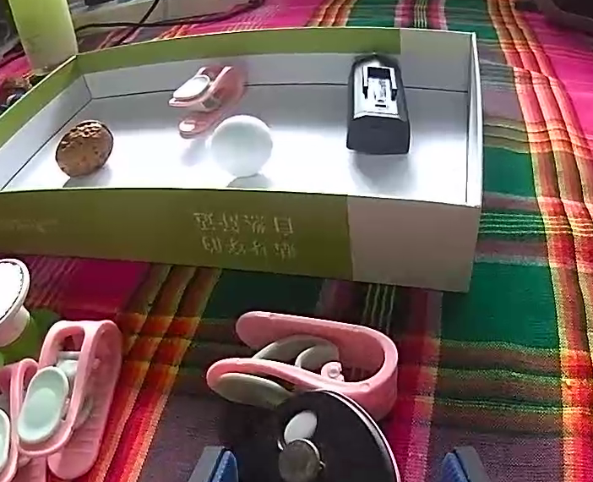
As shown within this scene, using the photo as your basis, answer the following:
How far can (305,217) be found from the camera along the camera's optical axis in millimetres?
156

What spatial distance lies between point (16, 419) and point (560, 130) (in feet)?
0.818

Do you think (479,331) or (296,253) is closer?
(479,331)

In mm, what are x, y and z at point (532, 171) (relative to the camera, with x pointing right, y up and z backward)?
(100, 33, -205)

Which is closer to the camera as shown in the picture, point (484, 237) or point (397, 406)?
point (397, 406)

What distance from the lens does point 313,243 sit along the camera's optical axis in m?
0.162

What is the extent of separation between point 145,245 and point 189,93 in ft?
0.326

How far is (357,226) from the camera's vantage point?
0.501ft

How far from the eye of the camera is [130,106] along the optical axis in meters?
0.301

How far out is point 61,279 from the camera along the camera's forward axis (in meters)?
0.194

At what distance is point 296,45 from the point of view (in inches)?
10.55

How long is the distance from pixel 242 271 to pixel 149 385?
0.052 m

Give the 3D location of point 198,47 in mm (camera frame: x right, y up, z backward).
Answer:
(-57, 112, -283)

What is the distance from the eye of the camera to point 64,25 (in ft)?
1.300

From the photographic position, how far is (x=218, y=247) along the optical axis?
17.4cm

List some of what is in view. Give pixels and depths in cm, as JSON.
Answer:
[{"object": "shallow rectangular cardboard tray", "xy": [254, 237], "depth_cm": 16.7}]

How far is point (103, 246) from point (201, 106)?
9.5cm

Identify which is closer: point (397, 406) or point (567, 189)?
point (397, 406)
